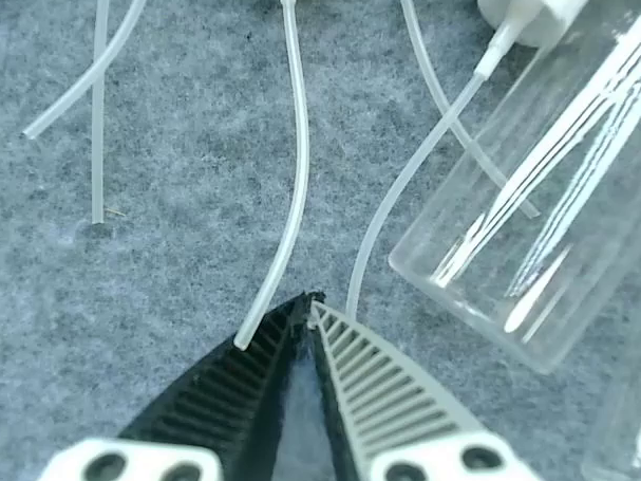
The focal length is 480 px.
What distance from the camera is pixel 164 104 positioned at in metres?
0.14

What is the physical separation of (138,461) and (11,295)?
0.10m

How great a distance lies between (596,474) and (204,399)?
103 millimetres

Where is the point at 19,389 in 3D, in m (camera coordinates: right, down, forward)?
(-0.091, 0.045, 0.144)

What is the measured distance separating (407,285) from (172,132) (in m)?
0.08

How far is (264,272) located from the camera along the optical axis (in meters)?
0.14

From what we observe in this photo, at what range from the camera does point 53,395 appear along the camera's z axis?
142 millimetres

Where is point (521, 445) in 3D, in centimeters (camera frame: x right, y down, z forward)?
(5.3, 5.4, 12.6)

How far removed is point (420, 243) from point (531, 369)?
0.04m

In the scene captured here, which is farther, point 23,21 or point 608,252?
point 23,21

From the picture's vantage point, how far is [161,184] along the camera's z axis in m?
0.14

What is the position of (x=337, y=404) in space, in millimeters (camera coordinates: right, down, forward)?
(3, 32, 92)

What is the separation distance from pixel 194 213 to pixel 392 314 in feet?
0.21

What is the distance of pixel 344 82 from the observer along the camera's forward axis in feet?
0.44

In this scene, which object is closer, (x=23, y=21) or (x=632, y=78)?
(x=632, y=78)

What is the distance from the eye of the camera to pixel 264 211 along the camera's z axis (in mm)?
136

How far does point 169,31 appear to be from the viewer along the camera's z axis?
142 mm

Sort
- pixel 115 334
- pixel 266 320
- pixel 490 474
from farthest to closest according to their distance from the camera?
pixel 115 334 → pixel 266 320 → pixel 490 474

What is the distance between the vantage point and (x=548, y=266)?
12.7 centimetres

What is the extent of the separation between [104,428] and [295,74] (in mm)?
117

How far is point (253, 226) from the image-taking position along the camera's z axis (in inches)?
5.38

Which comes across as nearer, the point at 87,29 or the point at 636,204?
the point at 636,204

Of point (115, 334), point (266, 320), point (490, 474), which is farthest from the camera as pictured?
point (115, 334)
